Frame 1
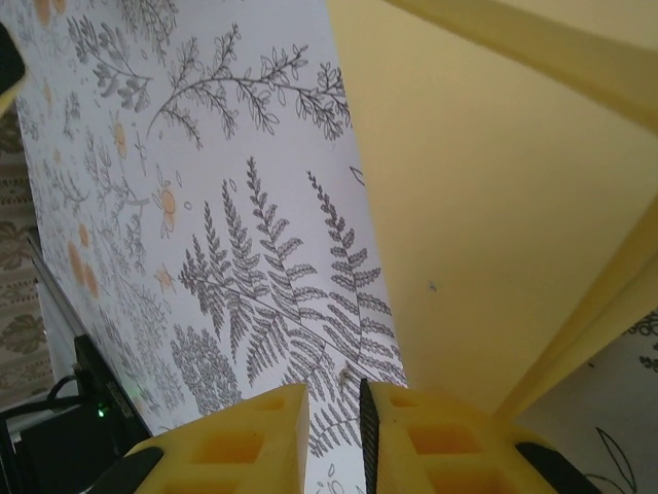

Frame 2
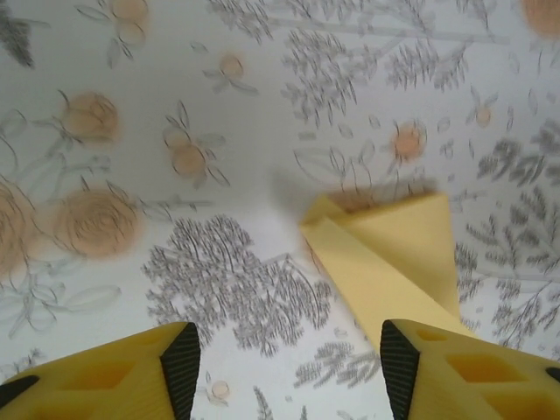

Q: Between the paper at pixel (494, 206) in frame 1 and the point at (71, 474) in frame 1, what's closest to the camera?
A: paper at pixel (494, 206) in frame 1
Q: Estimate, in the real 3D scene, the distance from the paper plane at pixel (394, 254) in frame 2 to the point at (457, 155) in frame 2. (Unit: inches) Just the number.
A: 2.6
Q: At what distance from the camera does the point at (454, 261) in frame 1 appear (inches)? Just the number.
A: 3.3
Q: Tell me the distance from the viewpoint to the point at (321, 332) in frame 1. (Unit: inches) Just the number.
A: 4.9
